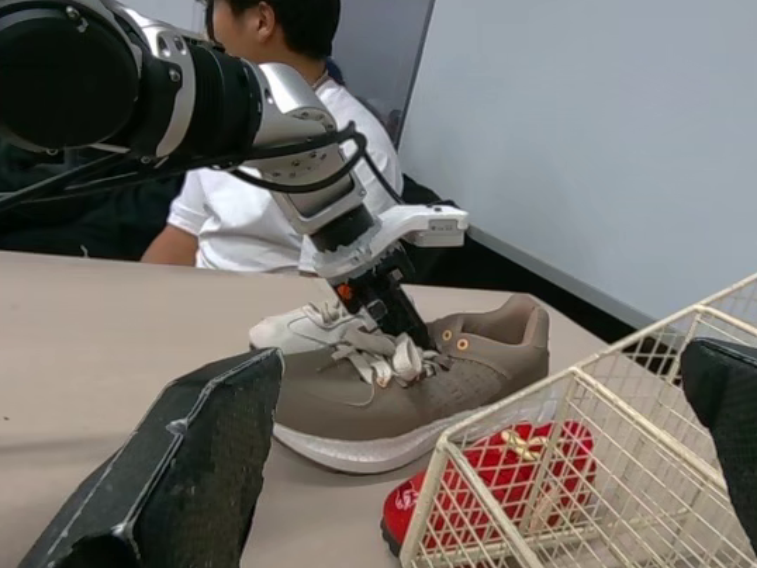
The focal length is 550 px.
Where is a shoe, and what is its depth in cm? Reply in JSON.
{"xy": [369, 402], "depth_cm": 34.9}
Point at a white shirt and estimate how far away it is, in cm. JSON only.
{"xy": [237, 222], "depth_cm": 87.7}
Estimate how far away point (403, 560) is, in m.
0.271
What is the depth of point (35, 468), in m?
0.300
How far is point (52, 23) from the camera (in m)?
0.204
